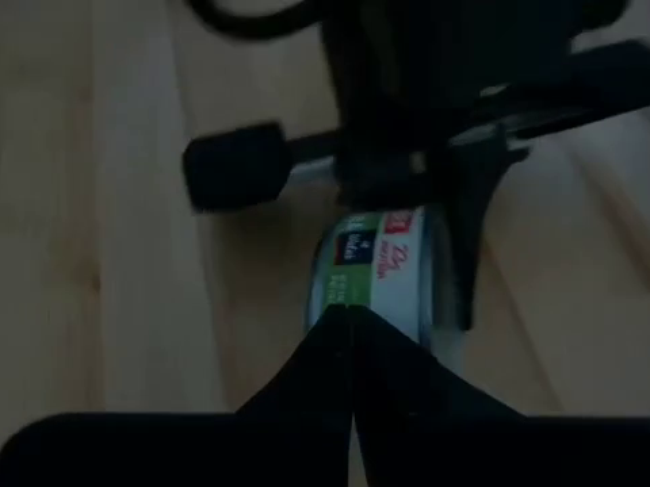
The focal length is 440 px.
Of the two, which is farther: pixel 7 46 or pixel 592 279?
pixel 7 46

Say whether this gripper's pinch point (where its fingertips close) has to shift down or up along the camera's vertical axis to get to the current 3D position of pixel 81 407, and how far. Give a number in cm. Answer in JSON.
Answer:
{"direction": "down", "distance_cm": 4.3}

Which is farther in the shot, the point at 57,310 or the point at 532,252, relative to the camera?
the point at 532,252

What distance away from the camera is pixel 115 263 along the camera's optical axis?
0.188m

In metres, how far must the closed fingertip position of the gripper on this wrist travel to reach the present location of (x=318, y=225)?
0.105

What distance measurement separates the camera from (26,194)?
198 millimetres

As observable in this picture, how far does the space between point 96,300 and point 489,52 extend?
16.9 cm

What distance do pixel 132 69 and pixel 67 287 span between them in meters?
0.132

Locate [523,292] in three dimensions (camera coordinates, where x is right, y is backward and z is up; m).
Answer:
(0.091, -0.207, -0.023)

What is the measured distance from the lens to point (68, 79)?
233 mm

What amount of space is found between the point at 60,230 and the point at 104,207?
0.022m

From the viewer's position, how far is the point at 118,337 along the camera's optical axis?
6.84 inches

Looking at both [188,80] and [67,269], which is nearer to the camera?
[67,269]

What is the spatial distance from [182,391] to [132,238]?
7.3 cm

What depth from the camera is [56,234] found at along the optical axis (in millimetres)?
191

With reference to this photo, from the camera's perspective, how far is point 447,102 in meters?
0.117

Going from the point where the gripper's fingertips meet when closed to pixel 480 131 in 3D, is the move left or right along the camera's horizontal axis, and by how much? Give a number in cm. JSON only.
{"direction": "right", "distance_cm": 5.3}

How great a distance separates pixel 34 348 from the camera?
6.59 inches

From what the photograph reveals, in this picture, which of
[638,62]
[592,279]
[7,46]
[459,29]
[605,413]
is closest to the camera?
[459,29]

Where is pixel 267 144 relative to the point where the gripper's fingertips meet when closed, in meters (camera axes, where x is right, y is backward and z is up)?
(-0.027, -0.053, 0.056)

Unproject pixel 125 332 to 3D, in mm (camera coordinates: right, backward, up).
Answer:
(-81, -175, -36)

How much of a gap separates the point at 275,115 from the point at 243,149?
3.45 inches

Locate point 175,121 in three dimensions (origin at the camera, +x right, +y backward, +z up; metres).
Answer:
(-0.079, -0.229, 0.065)

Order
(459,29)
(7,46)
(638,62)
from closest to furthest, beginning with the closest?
(459,29) < (638,62) < (7,46)

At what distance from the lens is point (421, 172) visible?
170 mm

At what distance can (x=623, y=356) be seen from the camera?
0.651 feet

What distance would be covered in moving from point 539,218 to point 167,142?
0.194 metres
